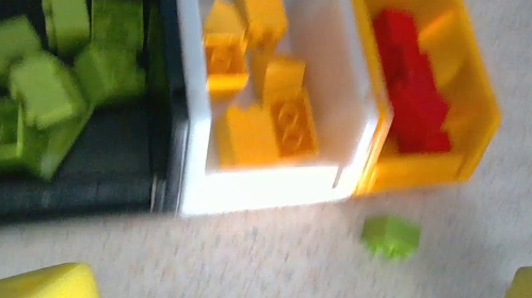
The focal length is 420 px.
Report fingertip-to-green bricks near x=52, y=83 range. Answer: roughly 0.20m
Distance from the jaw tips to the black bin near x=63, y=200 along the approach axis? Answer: Close to 0.11m.
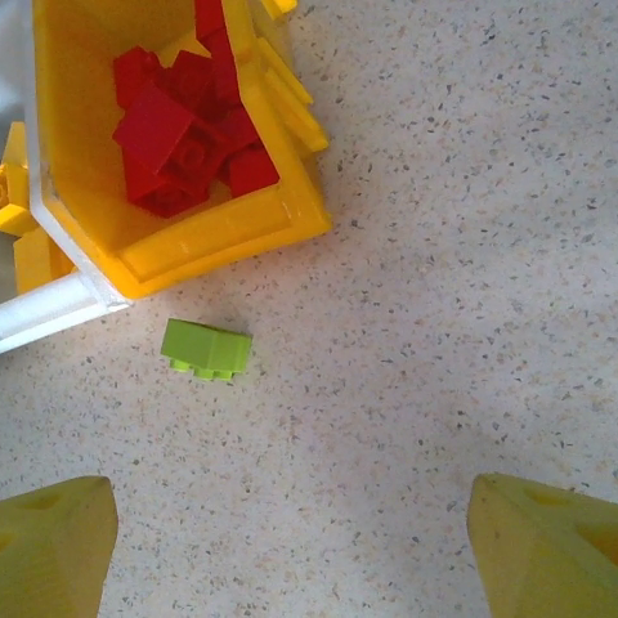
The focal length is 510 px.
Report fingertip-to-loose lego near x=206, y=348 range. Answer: roughly 0.15m
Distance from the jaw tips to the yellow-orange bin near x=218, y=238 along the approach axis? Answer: Close to 0.16m.
